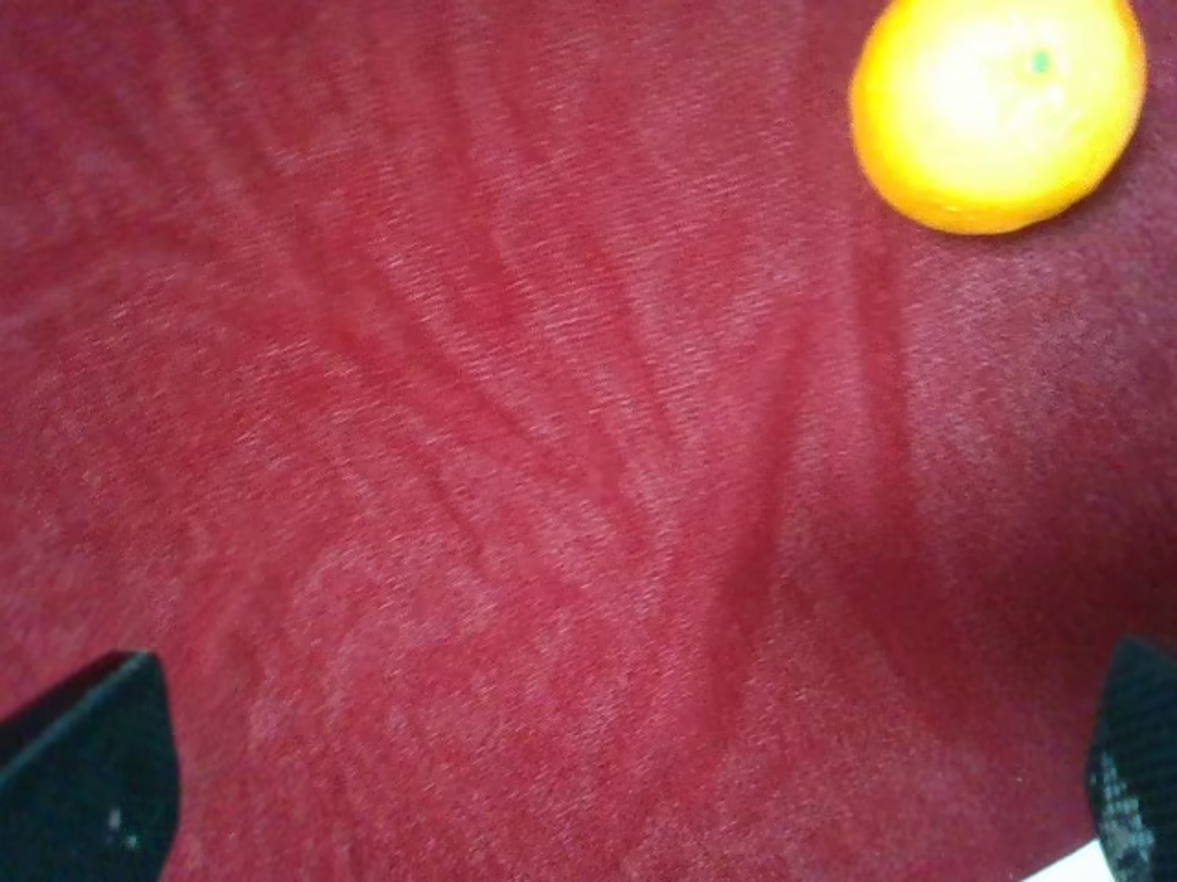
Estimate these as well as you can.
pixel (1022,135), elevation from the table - 0.068 m
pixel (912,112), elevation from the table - 0.061 m
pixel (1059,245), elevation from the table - 0.000 m
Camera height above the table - 0.359 m
